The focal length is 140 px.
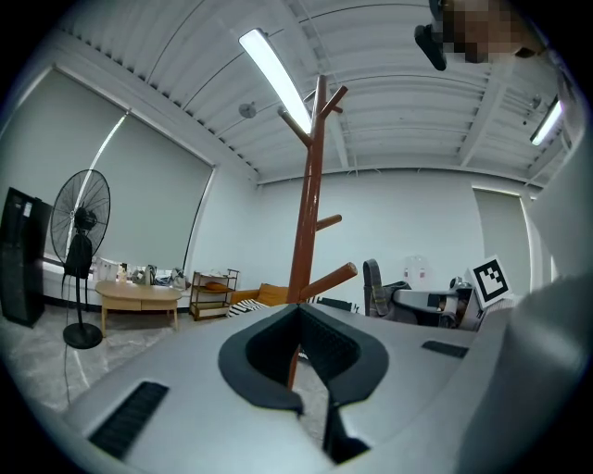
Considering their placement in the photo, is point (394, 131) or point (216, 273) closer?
point (394, 131)

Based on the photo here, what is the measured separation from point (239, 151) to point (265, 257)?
2027 mm

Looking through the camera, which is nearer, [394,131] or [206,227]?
[394,131]

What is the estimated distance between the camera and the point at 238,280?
251.1cm

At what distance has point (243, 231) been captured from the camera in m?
2.667

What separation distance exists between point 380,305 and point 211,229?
8.049 feet

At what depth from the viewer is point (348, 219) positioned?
2.008m

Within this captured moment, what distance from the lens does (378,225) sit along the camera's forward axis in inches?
70.68

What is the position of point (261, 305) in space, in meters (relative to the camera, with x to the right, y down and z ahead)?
(-0.518, 1.022, 1.932)

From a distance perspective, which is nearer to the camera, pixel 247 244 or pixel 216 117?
pixel 216 117

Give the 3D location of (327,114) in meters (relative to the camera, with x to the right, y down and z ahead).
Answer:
(0.075, -0.297, 0.270)

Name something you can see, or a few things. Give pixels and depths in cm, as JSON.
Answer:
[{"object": "stand", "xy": [310, 214], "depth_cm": 23.2}]

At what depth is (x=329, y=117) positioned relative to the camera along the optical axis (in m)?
1.268

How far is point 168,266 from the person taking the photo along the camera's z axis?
5.339ft

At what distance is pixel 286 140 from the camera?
1.911m

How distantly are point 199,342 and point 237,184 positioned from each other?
286.8cm

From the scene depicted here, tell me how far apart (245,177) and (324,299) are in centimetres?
267.0

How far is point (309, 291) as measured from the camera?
191 mm
